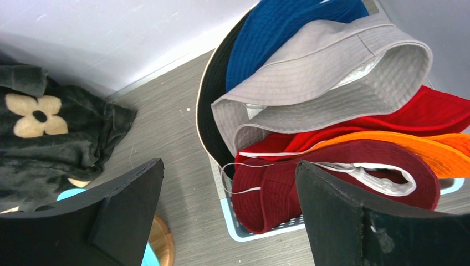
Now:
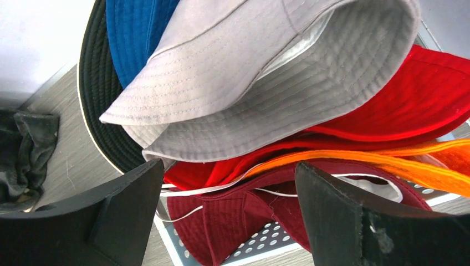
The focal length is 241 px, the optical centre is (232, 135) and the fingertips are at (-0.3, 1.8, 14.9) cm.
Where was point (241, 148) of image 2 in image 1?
[318, 125]
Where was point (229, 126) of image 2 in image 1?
[308, 114]
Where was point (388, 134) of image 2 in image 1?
[412, 127]
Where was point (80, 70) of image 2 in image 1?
[206, 69]
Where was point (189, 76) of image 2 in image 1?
[291, 79]
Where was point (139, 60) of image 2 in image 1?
[243, 70]
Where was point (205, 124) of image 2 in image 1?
[289, 113]
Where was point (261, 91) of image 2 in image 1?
[330, 96]
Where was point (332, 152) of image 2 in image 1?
[376, 134]
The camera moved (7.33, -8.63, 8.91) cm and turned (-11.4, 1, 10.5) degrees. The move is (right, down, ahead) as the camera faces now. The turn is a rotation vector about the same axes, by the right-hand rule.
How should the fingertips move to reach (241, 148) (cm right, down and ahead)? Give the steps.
In image 1: (318, 125)
Lens distortion: small
With the camera's turn undone = (318, 125) rotated by (11.4, -1, -10.5) degrees = (308, 61)
Shift in y = 61 - 148 = -87 px
Pixels from centre = 61 - 135 = -74 px
Depth = (focal length * move down - pixels from centre * move ahead) / shift = (241 * (-8.63) - (-74) * 8.91) / (-87) = (-2079.83 - (-659.34)) / (-87) = -1420.49 / (-87) = 16.3 cm
Right of the camera = (x - centre x) * depth / focal length = (241 - 232) * 16.3 / 241 = 0.6 cm
Down from the camera = (y - centre y) * depth / focal length = (148 - 135) * 16.3 / 241 = 0.9 cm
Offset = (right, down, depth) - fingertips = (0.6, 0.9, 16.3) - (-0.3, 1.8, 14.9) = (0.9, -0.9, 1.4) cm
Would closing now pinch that exact spot? no
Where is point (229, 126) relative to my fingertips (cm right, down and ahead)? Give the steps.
In image 1: (308, 114)
Lens distortion: small
With the camera's turn undone = (308, 114) rotated by (11.4, -1, -10.5) degrees = (297, 51)
Shift in y = 51 - 126 = -75 px
Pixels from centre = 51 - 135 = -84 px
Depth = (focal length * move down - pixels from centre * move ahead) / shift = (241 * (-8.63) - (-84) * 8.91) / (-75) = (-2079.83 - (-748.44)) / (-75) = -1331.39 / (-75) = 17.8 cm
Right of the camera = (x - centre x) * depth / focal length = (229 - 232) * 17.8 / 241 = -0.2 cm
Down from the camera = (y - centre y) * depth / focal length = (126 - 135) * 17.8 / 241 = -0.7 cm
Offset = (right, down, depth) - fingertips = (-0.2, -0.7, 17.8) - (-0.3, 1.8, 14.9) = (0.1, -2.5, 2.9) cm
Would closing now pinch that exact spot? no
